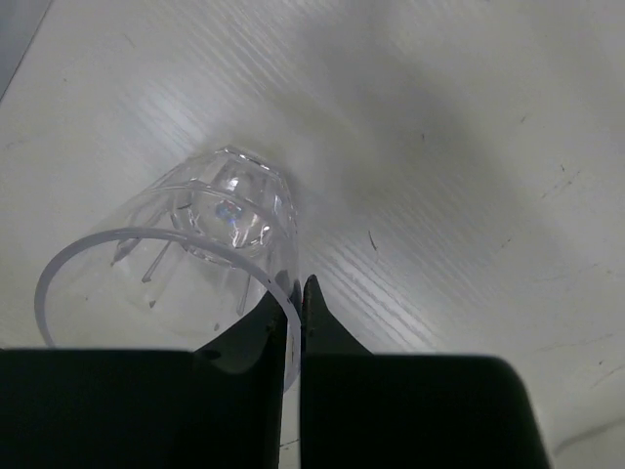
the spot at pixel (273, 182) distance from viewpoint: 0.185 metres
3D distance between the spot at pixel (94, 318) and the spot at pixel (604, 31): 0.289 metres
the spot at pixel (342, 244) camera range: 0.200 metres
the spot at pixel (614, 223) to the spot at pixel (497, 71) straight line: 0.097 metres
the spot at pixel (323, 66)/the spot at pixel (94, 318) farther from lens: the spot at pixel (94, 318)
